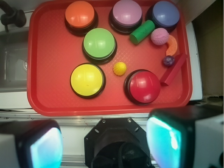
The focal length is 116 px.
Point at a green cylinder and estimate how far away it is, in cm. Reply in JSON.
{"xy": [141, 32], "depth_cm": 26.9}
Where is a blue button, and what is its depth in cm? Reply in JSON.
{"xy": [165, 13], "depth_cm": 26.4}
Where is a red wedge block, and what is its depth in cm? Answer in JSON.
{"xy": [173, 71], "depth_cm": 27.0}
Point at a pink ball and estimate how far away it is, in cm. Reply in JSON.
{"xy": [159, 36], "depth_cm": 26.2}
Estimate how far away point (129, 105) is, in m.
0.292
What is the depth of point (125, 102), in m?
0.294
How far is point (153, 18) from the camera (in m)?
0.273
